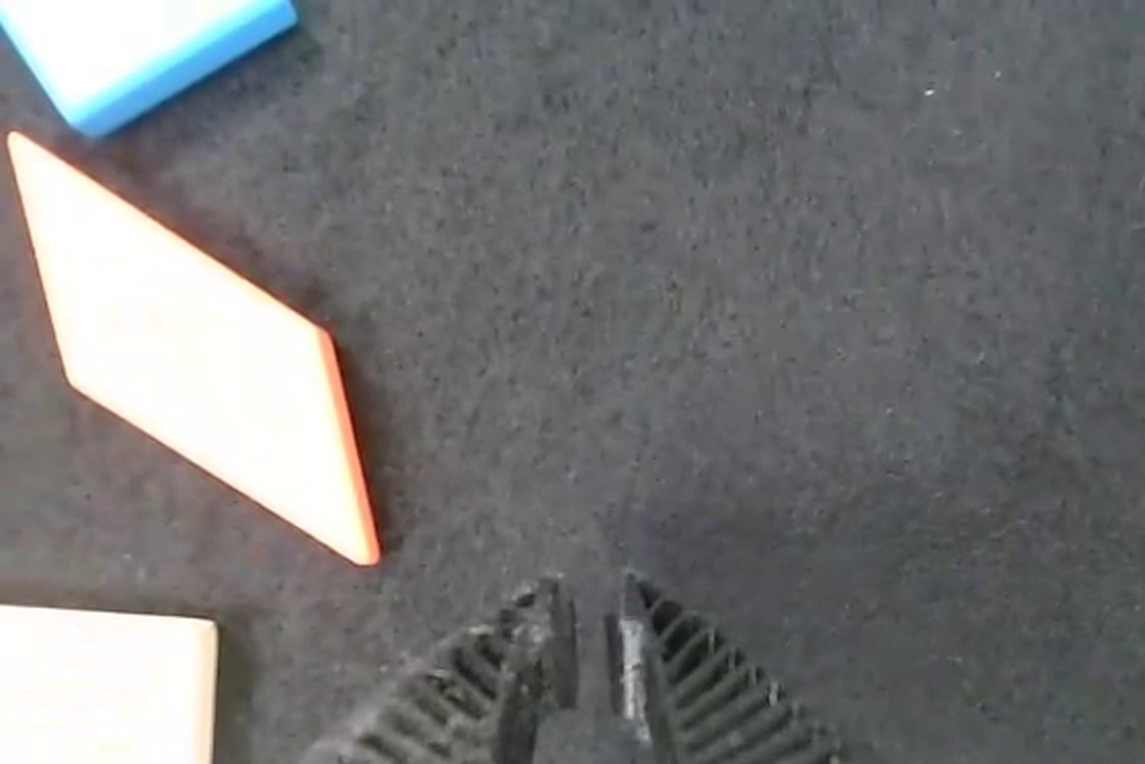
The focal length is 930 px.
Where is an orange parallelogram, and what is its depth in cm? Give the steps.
Pixel: (175, 344)
Edges: (141, 428), (239, 277)
Size in the image = sqrt((239 - 141)**2 + (428 - 277)**2) = 180 px
Physical size ~ 2.6 cm
Depth = focal length * physical size / size in the image = 930 * 2.6 / 180 = 13.4 cm
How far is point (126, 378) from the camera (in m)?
0.13
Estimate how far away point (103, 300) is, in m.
0.13
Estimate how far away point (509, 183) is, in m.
0.14
